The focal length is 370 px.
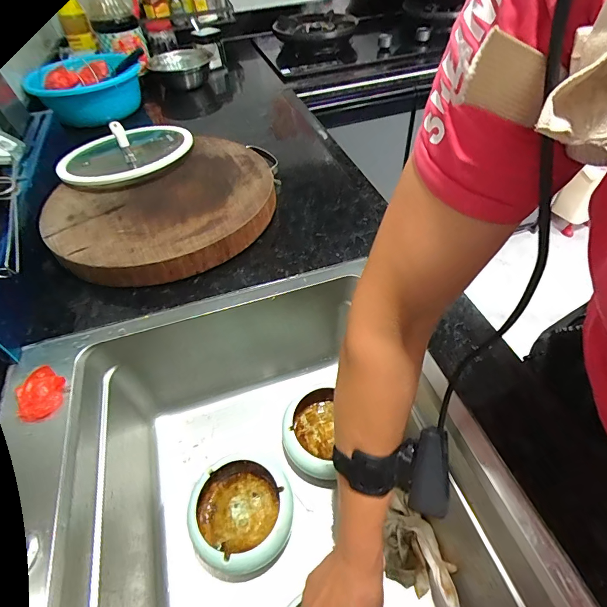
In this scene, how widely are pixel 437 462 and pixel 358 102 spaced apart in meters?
1.052

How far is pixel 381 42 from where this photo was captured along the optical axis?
115.7cm

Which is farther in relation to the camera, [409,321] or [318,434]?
[318,434]

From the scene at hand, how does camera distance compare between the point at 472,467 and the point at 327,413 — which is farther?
the point at 327,413

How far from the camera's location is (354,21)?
1.238 metres

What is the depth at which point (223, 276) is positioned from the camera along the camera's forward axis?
1.657 feet

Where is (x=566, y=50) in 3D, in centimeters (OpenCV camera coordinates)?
(10.4, -10.0, 14.5)

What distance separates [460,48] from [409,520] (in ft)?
1.543

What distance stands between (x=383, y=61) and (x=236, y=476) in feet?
3.924

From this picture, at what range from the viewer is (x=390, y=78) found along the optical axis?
3.386ft

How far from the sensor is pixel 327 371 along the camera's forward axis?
0.602 metres

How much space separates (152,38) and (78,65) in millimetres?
387

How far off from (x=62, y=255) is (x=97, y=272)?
0.198 feet

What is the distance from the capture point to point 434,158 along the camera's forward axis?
213 millimetres

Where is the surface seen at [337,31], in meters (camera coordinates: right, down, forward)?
(0.112, -0.889, 1.205)

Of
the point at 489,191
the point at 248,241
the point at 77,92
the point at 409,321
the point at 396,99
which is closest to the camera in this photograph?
the point at 489,191

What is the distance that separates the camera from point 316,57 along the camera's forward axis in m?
1.134

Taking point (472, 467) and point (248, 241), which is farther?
point (248, 241)

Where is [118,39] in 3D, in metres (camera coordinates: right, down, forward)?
(-0.458, -0.654, 0.911)

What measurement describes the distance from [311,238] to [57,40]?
1.133 meters

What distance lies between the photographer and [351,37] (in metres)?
1.210

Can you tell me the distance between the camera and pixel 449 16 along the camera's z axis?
1.220 meters

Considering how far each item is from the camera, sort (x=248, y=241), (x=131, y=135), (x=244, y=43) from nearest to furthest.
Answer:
1. (x=248, y=241)
2. (x=131, y=135)
3. (x=244, y=43)
